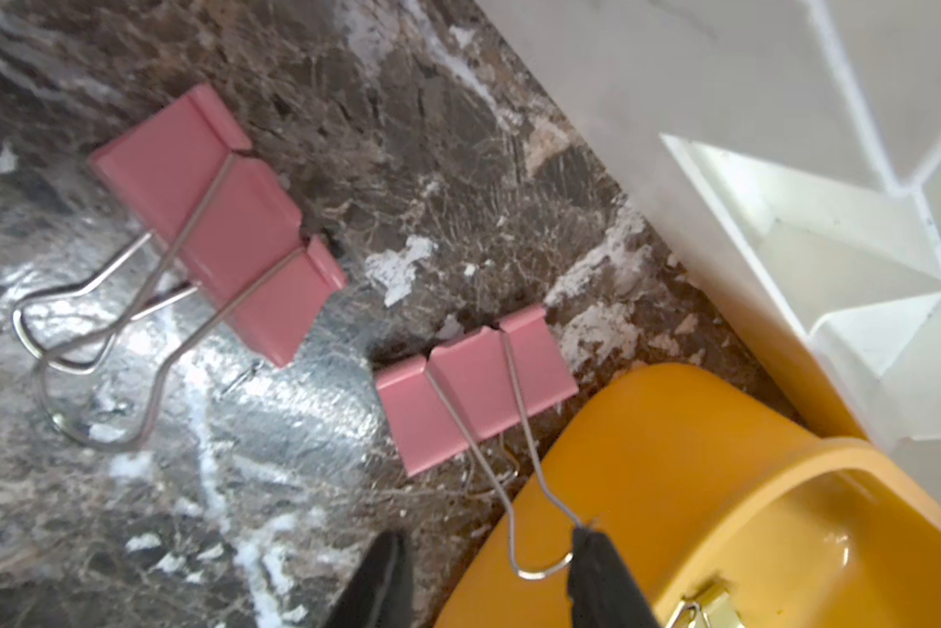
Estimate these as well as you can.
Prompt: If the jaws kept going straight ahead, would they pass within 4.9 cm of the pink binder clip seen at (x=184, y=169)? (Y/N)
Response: N

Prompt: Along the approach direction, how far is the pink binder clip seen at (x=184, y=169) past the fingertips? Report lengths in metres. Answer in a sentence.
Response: Along the gripper's pointing direction, the pink binder clip seen at (x=184, y=169) lies ahead of the fingertips by 0.040 m.

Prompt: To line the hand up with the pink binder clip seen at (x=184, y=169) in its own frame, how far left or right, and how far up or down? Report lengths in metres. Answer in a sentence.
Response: The sideways and vertical offset from the gripper's axis to the pink binder clip seen at (x=184, y=169) is 0.058 m to the left and 0.050 m up.

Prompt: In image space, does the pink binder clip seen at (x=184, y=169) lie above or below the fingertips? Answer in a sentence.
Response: In the camera image, the pink binder clip seen at (x=184, y=169) is above the fingertips.

